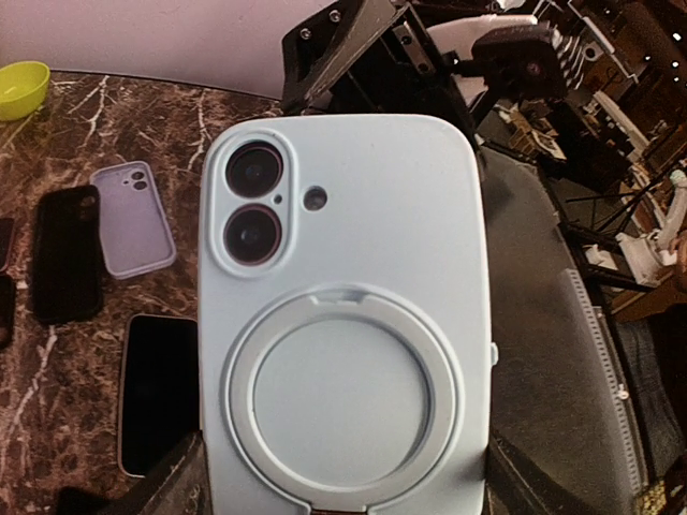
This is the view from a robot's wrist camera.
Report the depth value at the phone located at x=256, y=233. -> 91 millimetres
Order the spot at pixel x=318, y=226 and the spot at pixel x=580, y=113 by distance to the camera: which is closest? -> the spot at pixel x=318, y=226
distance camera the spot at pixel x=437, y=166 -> 91 millimetres
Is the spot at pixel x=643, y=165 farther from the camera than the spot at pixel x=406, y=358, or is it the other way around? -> the spot at pixel x=643, y=165
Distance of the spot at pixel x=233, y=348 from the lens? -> 88 millimetres
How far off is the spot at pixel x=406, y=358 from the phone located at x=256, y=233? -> 48 millimetres
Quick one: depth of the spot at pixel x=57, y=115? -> 395 millimetres
